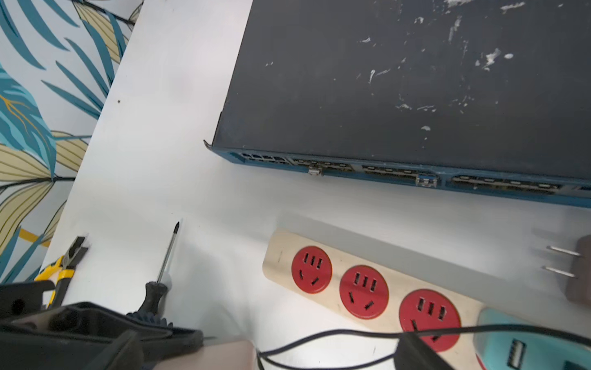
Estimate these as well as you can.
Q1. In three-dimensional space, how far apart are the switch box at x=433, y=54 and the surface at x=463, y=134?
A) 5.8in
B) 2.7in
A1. B

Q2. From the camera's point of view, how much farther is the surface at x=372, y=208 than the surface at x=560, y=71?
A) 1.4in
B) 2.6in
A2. B

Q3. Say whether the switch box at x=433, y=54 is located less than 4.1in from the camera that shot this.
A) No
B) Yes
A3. A

